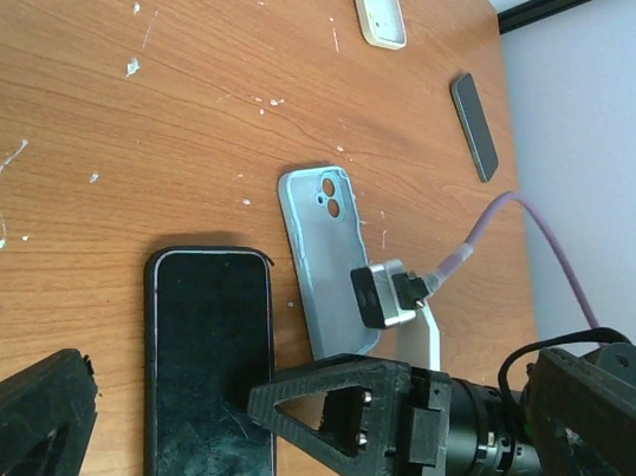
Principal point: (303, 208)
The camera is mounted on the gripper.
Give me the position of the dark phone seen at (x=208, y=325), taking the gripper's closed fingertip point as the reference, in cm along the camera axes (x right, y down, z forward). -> -5.5, 3.2, 16.6
